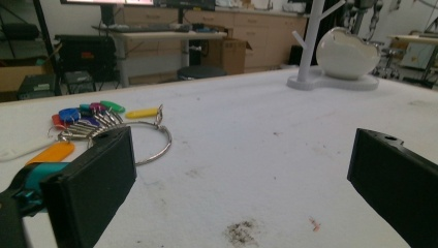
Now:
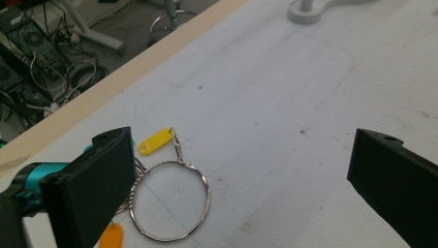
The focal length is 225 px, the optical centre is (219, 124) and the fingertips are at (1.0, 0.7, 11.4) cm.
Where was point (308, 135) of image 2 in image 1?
[279, 136]
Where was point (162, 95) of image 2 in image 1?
[165, 96]
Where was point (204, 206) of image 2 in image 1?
[159, 151]
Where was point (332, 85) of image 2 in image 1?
[311, 117]
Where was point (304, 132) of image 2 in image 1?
[276, 134]
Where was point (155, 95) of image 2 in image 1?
[159, 95]
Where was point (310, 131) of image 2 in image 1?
[282, 134]
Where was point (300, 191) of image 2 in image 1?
[257, 163]
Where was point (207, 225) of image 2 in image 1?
[154, 164]
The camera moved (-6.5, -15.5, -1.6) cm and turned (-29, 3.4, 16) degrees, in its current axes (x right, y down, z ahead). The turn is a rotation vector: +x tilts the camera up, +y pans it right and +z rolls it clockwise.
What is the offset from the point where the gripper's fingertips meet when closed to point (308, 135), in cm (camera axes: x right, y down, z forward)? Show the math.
Match in image 1: (279, 136)
Lens distortion: small
With the camera's turn undone = (279, 136) rotated by (29, -3.4, -16) degrees = (255, -1)
Disparity in y = -1 - 135 = -136 px
Pixels from centre = -1 - 124 = -125 px
Depth = (focal length * move down - pixels from centre * move ahead) / disparity = (225 * (-15.5) - (-125) * (-1.6)) / (-136) = (-3487.5 - 200) / (-136) = -3687.5 / (-136) = 27.1 cm
Right of the camera = (x - centre x) * depth / focal length = (308 - 219) * 27.1 / 225 = 10.7 cm
Down from the camera = (y - centre y) * depth / focal length = (135 - 124) * 27.1 / 225 = 1.3 cm
Offset = (right, down, depth) - fingertips = (10.7, 1.3, 27.1) - (1.0, 0.7, 11.4) = (9.7, 0.6, 15.7) cm
If I closed now, would that point be between the fingertips? no
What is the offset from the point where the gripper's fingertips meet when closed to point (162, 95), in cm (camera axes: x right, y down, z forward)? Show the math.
Match in image 1: (165, 96)
Lens distortion: small
With the camera's turn undone = (165, 96) rotated by (29, -3.4, -16) degrees = (113, -16)
Disparity in y = -16 - 95 = -111 px
Pixels from centre = -16 - 124 = -140 px
Depth = (focal length * move down - pixels from centre * move ahead) / disparity = (225 * (-15.5) - (-140) * (-1.6)) / (-111) = (-3487.5 - 224) / (-111) = -3711.5 / (-111) = 33.4 cm
Right of the camera = (x - centre x) * depth / focal length = (162 - 219) * 33.4 / 225 = -8.5 cm
Down from the camera = (y - centre y) * depth / focal length = (95 - 124) * 33.4 / 225 = -4.3 cm
Offset = (right, down, depth) - fingertips = (-8.5, -4.3, 33.4) - (1.0, 0.7, 11.4) = (-9.5, -5.0, 22.0) cm
If I closed now, would that point be between the fingertips? no
